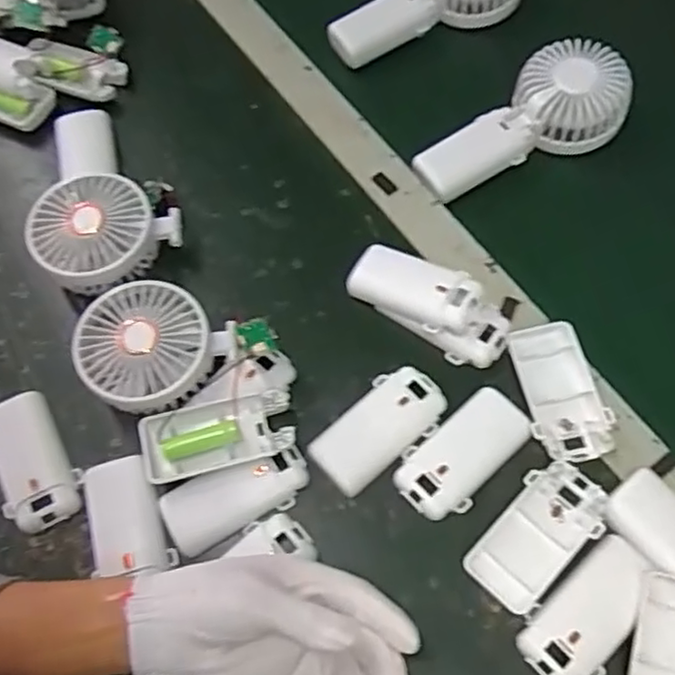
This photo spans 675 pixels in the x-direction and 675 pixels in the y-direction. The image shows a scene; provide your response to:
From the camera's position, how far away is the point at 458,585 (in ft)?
1.343

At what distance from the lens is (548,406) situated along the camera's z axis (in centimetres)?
45.5

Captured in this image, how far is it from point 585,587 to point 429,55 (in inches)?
18.86

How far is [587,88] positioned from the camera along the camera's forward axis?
0.547 m

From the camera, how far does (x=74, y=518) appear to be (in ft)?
1.429

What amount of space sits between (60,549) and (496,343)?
321 mm

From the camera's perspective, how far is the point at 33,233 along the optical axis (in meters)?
0.490

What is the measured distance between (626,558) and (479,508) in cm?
9.0

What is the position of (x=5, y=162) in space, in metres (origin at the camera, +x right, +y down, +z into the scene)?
(-0.284, -0.149, 0.583)

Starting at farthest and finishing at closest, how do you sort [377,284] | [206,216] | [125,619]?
[206,216]
[377,284]
[125,619]

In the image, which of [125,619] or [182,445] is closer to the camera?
[125,619]

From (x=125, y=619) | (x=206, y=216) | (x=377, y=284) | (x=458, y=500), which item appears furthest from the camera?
(x=206, y=216)

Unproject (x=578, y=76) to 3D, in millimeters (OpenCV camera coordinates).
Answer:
(190, -205, 548)

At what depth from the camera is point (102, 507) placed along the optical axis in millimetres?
440

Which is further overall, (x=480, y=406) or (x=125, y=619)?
(x=480, y=406)

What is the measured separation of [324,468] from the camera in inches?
17.37

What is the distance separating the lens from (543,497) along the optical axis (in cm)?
42.9

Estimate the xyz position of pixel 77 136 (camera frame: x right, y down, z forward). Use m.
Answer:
(-0.222, -0.171, 0.584)

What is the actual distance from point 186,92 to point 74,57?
10.5 cm

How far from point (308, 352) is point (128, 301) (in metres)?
0.132

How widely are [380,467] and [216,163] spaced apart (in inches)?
11.36

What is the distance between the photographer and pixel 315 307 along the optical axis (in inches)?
19.55
